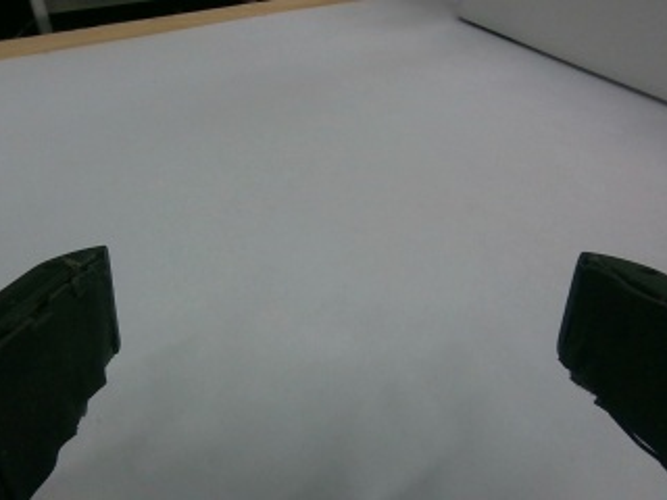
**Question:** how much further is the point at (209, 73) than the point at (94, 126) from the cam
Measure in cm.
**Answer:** 6.4 centimeters

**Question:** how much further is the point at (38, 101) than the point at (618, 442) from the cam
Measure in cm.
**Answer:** 11.7 centimeters

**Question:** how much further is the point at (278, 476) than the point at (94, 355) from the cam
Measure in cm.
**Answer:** 6.0 centimeters

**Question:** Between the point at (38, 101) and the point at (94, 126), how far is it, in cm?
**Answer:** 5.3 centimeters

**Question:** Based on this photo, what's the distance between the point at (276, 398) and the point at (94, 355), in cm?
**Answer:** 8.7 centimeters

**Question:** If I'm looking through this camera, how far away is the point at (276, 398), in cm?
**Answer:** 15.5 centimeters

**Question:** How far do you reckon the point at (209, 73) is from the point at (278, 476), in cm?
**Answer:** 28.7 centimeters

